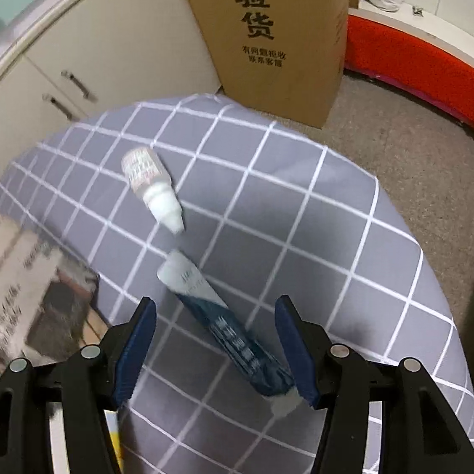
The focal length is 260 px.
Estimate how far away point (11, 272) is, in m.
0.122
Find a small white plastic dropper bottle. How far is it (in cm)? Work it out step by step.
Pixel: (151, 182)
Endpoints: (140, 199), (172, 182)
Apparent size = sqrt((172 - 140)^2 + (199 - 182)^2) = 36 px
Actual size ≈ 2.2 cm
Depth = focal length * actual size / apparent size = 260 * 2.2 / 36 = 15.9 cm
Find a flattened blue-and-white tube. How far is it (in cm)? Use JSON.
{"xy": [223, 334], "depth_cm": 12.2}
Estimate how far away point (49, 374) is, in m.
0.064
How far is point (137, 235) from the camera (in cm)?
16.1
